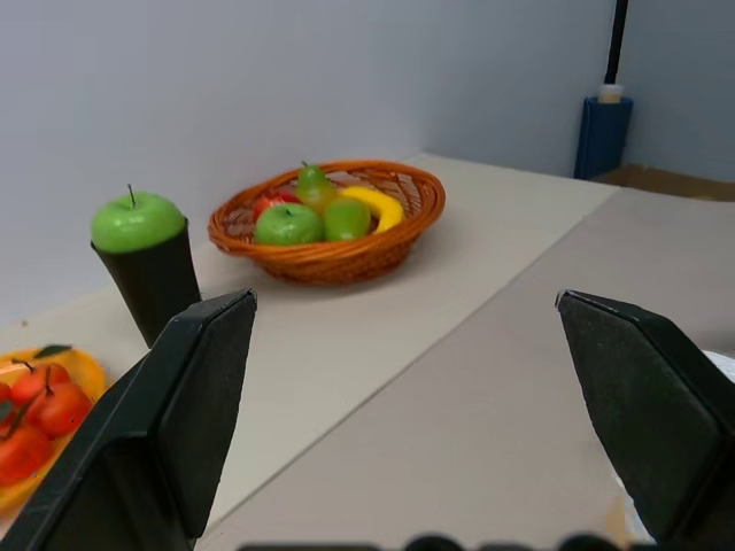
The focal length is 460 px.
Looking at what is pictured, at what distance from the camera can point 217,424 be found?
0.078m

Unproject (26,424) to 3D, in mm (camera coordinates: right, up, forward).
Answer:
(-247, -106, 323)

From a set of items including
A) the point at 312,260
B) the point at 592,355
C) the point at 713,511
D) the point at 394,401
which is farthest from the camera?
the point at 312,260

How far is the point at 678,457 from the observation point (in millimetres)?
66

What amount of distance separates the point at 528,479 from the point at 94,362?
362mm

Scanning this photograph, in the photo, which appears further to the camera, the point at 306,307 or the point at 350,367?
the point at 306,307

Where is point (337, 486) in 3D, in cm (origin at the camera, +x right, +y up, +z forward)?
(-2.0, -13.7, 29.5)

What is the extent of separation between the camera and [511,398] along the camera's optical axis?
345 mm

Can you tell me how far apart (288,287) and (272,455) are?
220mm

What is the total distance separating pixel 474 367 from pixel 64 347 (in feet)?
1.201

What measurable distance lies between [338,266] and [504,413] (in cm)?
21.6

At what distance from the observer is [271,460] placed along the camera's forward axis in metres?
0.317

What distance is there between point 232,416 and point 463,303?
1.282 feet

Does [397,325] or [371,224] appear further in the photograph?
[371,224]

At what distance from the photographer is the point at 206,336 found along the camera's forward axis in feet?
0.240

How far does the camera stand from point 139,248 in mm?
370

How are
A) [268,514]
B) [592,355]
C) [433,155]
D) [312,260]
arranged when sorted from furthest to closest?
[433,155]
[312,260]
[268,514]
[592,355]

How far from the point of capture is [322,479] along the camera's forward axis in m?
0.300

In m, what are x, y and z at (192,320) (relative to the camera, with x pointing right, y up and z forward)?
(-0.029, -0.007, 0.075)

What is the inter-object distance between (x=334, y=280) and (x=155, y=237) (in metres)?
0.183

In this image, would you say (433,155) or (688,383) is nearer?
(688,383)

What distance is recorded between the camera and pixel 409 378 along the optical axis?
0.375 meters

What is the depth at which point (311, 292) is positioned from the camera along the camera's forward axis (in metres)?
0.496
